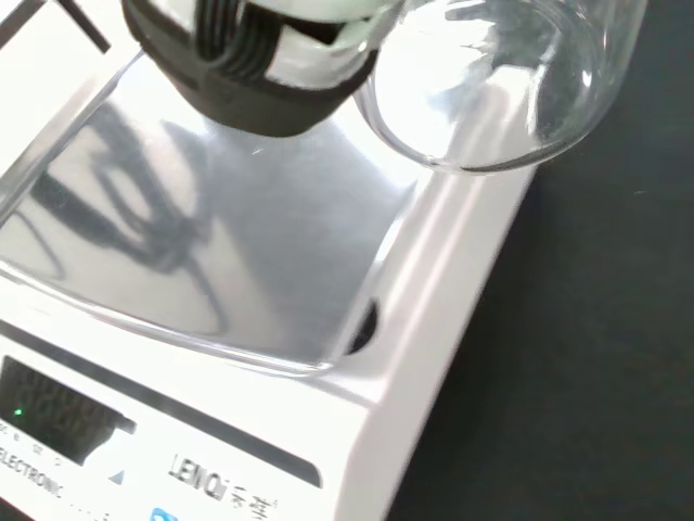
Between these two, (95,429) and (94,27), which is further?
(94,27)

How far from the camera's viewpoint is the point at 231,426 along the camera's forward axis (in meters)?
0.215

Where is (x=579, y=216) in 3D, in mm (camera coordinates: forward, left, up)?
(288, -99, 20)

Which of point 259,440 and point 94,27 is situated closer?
point 259,440

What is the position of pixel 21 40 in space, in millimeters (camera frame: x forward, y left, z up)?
(483, 238, 160)

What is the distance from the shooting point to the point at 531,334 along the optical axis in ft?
0.866

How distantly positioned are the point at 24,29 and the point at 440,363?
16.38 inches

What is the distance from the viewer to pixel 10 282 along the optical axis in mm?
265

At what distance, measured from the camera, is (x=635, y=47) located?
331 millimetres

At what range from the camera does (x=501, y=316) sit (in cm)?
27.2

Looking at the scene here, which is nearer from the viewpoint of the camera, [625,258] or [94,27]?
[625,258]

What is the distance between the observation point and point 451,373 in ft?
0.861

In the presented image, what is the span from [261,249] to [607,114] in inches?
7.13

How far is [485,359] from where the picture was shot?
26.3 cm

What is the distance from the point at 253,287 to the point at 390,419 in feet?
0.221

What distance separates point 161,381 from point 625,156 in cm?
21.9

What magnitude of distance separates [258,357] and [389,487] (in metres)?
0.068

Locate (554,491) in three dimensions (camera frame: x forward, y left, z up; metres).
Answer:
(0.231, -0.071, -0.079)

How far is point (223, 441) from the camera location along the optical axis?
0.215m

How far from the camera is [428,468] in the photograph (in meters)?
0.245

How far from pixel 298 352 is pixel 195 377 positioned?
0.037 m
